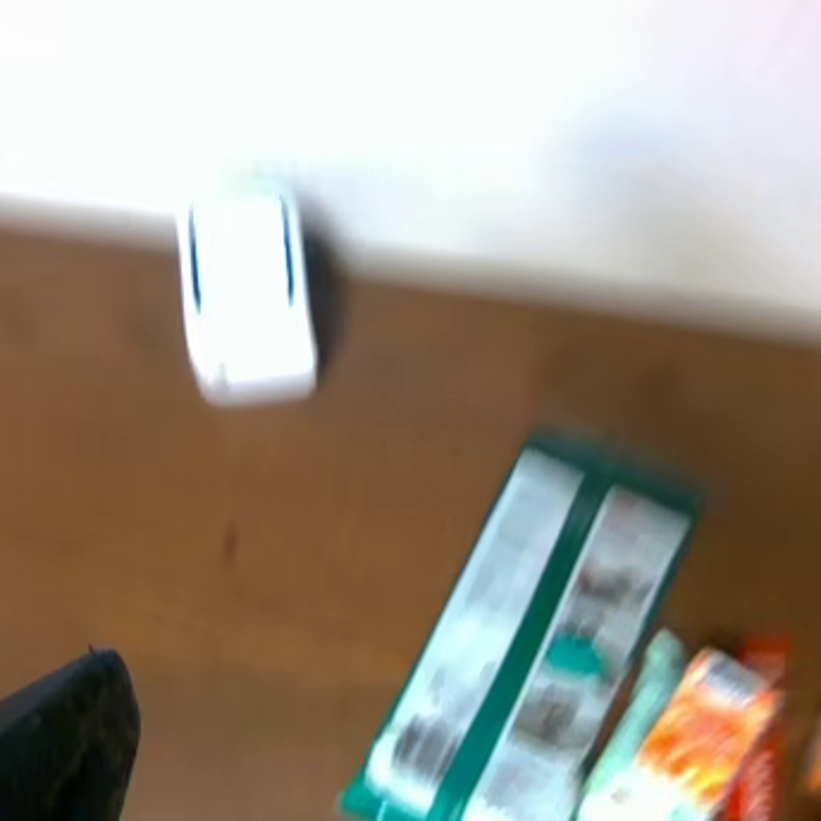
<question>Where is the barcode seen at 430,741 vertically relative to where my hand is pointing, in the wrist camera image?</question>
<answer>down by 30.8 cm</answer>
<question>How far does the arm still need to advance before the fingertips are even with the package seen at 466,786?</question>
<answer>roughly 26.1 cm</answer>
<question>what's the in-plane offset to the package seen at 466,786 from the tool tip's line</question>
<answer>left by 2.9 cm; down by 32.0 cm</answer>
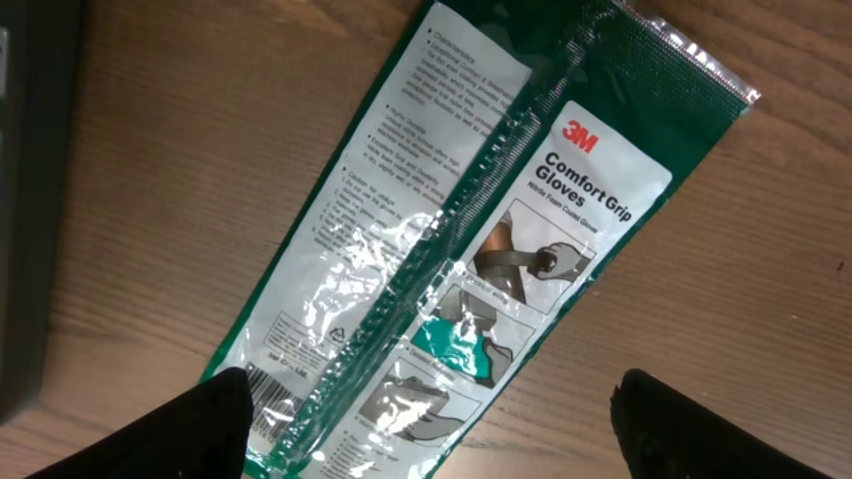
<question>Where is the barcode seen at 276,403 vertically relative to where my hand is pointing, in the wrist camera image?</question>
<answer>down by 10.3 cm</answer>
<question>How far does the arm still need to advance before the fingertips are even with the barcode seen at 276,403?</question>
<answer>roughly 9.3 cm</answer>
<question>what's the in-plane offset to the package seen at 549,108 from the tool tip's line</question>
<answer>right by 5.0 cm; up by 4.3 cm</answer>
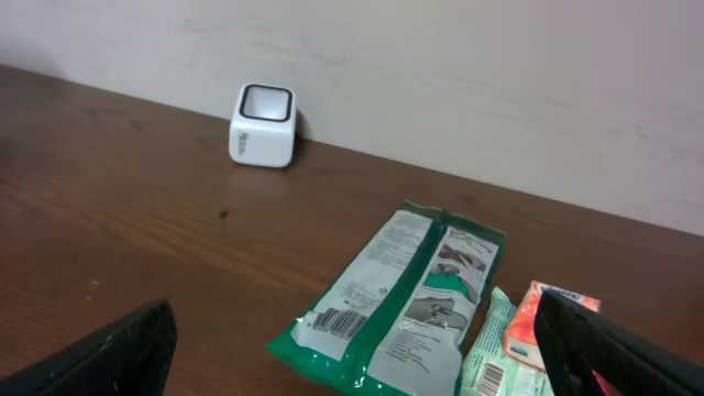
<question>Where is the package seen at 375,340 vertically relative to where my hand is pointing, in the wrist camera image?</question>
<answer>down by 13.7 cm</answer>
<question>How far does the arm still need to advance before the fingertips are even with the barcode seen at 341,322?</question>
<answer>roughly 14.3 cm</answer>
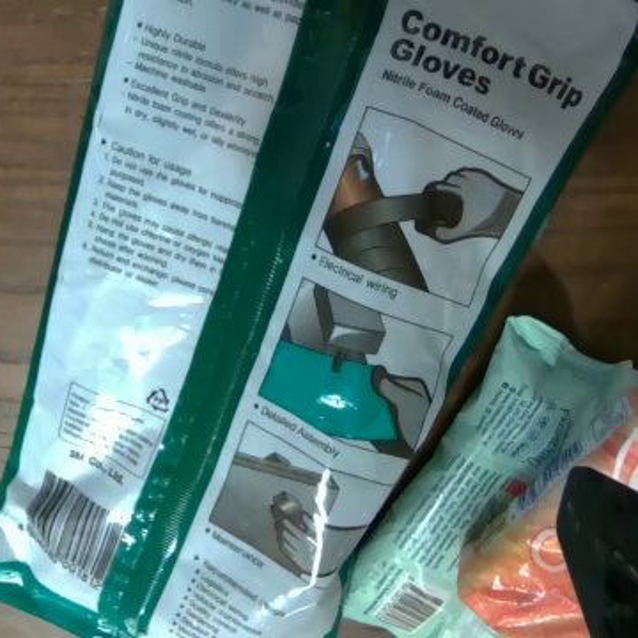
<question>Where is the barcode seen at 75,532 vertically relative to where my hand is pointing, in the wrist camera image?</question>
<answer>down by 8.2 cm</answer>
<question>How far does the arm still need to advance before the fingertips are even with the barcode seen at 75,532?</question>
<answer>roughly 8.0 cm</answer>
